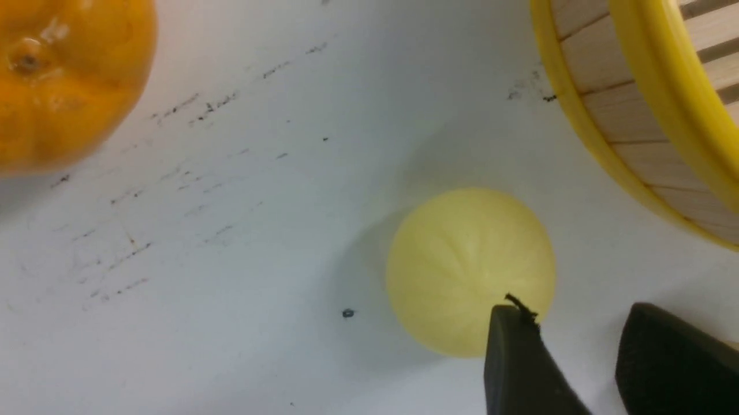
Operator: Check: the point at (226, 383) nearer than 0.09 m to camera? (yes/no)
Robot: no
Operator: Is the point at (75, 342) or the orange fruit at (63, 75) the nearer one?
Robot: the orange fruit at (63, 75)
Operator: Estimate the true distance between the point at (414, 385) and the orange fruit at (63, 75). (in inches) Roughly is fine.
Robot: approx. 6 in
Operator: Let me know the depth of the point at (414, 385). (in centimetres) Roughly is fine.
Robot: approx. 19 cm
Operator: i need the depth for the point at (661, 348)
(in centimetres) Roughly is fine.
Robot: approx. 10 cm
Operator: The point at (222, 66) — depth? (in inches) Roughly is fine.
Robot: approx. 7 in
